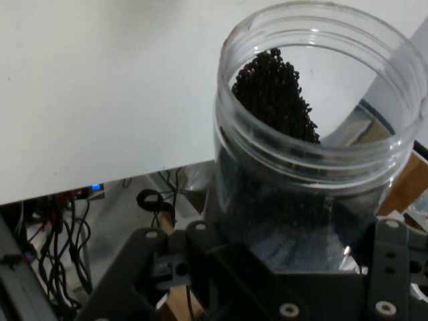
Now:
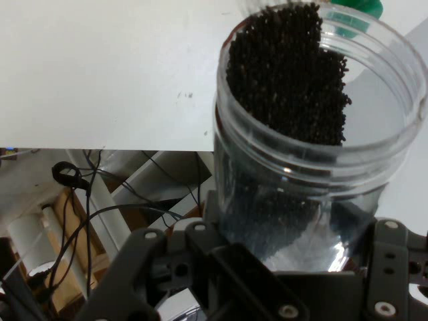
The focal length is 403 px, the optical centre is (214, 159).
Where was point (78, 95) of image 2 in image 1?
[118, 125]
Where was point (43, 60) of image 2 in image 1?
[72, 100]
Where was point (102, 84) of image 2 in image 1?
[138, 108]
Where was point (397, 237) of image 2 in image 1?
on the gripper
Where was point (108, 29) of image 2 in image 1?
[124, 54]
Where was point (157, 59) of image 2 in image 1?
[185, 69]
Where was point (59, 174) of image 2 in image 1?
[144, 202]
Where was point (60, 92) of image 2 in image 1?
[100, 126]
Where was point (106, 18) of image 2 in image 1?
[118, 43]
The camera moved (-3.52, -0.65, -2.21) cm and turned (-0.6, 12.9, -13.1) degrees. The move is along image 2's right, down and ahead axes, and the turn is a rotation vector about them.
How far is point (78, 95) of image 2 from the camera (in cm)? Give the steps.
In image 1: (118, 125)
Lens distortion: small
Corrected for the turn = (118, 125) rotated by (0.6, -12.9, 13.1) degrees = (28, 84)
Parallax in x = 28 − 78 = -50 px
Pixels from centre = 28 − 214 = -186 px
Depth = (focal length × move right − pixels from centre × move ahead) ÷ parallax = (403 × (-3.52) − (-186) × (-2.21)) ÷ (-50) = (-1418.56 − 411.06) ÷ (-50) = -1829.62 ÷ (-50) = 36.6 cm
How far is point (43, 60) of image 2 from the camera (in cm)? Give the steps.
In image 1: (72, 100)
Lens distortion: small
Corrected for the turn = (72, 100) rotated by (0.6, -12.9, 13.1) degrees = (-20, 44)
Parallax in x = -20 − 43 = -63 px
Pixels from centre = -20 − 214 = -234 px
Depth = (focal length × move right − pixels from centre × move ahead) ÷ parallax = (403 × (-3.52) − (-234) × (-2.21)) ÷ (-63) = (-1418.56 − 517.14) ÷ (-63) = -1935.7 ÷ (-63) = 30.7 cm
